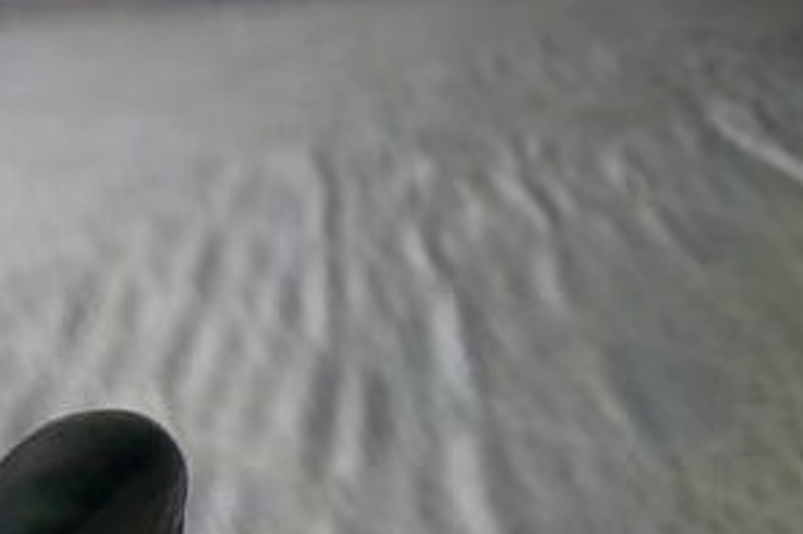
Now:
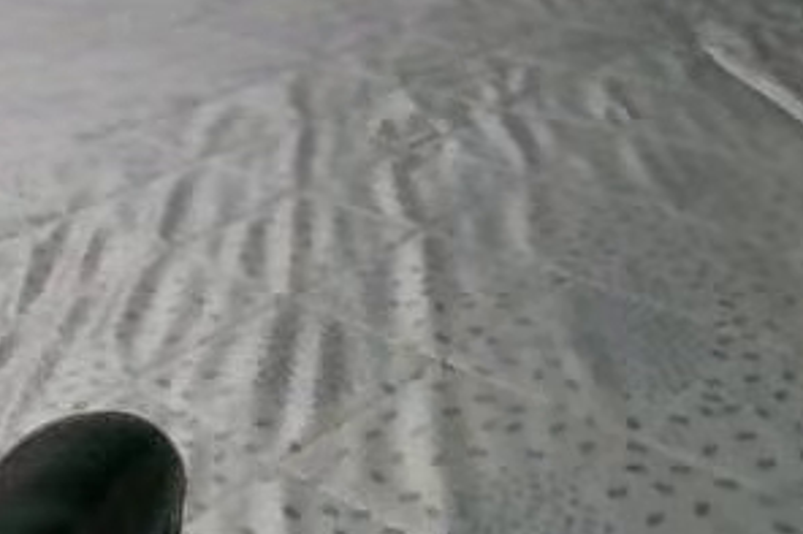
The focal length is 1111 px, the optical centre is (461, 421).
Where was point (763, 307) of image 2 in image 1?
[793, 359]
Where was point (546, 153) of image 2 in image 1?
[569, 214]
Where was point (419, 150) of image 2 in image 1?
[444, 210]
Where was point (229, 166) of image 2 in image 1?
[258, 223]
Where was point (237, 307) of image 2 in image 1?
[276, 355]
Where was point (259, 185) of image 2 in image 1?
[289, 241]
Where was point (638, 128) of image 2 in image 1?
[656, 193]
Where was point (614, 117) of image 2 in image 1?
[632, 183]
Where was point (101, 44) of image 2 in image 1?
[121, 109]
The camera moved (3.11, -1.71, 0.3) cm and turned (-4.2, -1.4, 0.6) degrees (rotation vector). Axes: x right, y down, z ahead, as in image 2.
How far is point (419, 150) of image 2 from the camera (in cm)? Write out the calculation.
In image 1: (444, 210)
Lens distortion: small
With the camera's turn undone = (444, 210) rotated by (4.2, 1.4, -0.6) degrees = (468, 124)
Parallax in x = 468 - 419 = 49 px
Pixels from centre = 468 - 461 = 7 px
Depth = (focal length * move right - pixels from centre * move ahead) / parallax = (1111 * 3.11 - 7 * 0.3) / 49 = (3455.21 - 2.1) / 49 = 3453.11 / 49 = 70.5 cm
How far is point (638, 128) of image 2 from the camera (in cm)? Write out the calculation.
In image 1: (656, 193)
Lens distortion: small
With the camera's turn undone = (656, 193) rotated by (4.2, 1.4, -0.6) degrees = (685, 103)
Parallax in x = 685 - 638 = 47 px
Pixels from centre = 685 - 461 = 224 px
Depth = (focal length * move right - pixels from centre * move ahead) / parallax = (1111 * 3.11 - 224 * 0.3) / 47 = (3455.21 - 67.2) / 47 = 3388.01 / 47 = 72.1 cm
